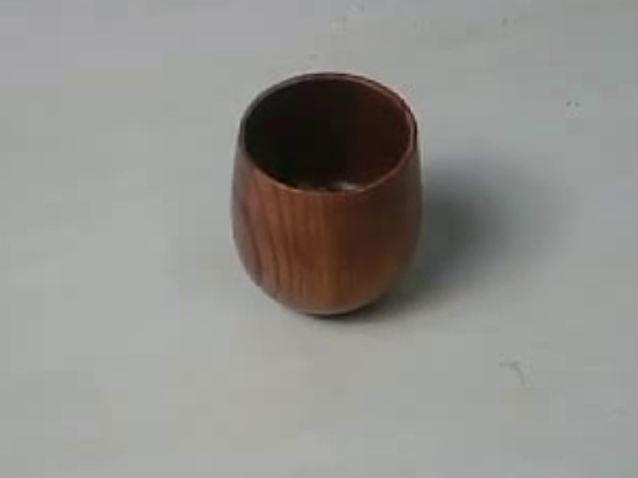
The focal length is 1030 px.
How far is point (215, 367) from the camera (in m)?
0.415
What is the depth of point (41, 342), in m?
0.424
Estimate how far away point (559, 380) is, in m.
0.410
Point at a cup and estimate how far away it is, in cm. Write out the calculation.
Location: (323, 201)
Endpoints: (327, 72), (327, 316)
Apparent span = 316 − 72 = 244 px
True span ≈ 9.3 cm
Depth = focal length × true span / apparent span = 1030 × 9.3 / 244 = 39.3 cm
